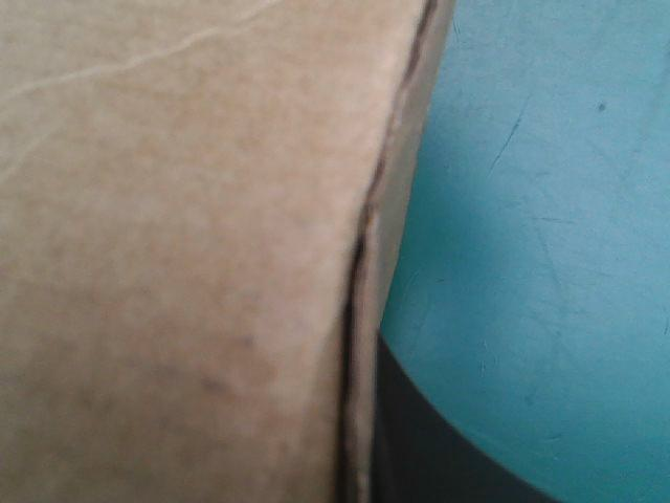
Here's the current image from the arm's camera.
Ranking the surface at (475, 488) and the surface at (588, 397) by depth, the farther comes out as the surface at (588, 397).
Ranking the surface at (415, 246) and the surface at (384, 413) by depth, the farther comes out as the surface at (415, 246).
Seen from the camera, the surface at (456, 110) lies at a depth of 250 mm.
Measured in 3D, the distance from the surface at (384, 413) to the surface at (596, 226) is 198 mm.
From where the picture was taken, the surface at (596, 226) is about 242 mm away.
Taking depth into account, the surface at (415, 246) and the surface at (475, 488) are 201 mm apart.
